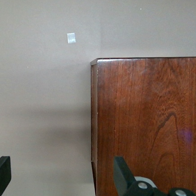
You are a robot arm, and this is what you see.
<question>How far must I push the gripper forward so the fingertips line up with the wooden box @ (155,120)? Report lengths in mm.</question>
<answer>202 millimeters.</answer>
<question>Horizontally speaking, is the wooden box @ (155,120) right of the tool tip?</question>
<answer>Yes.</answer>
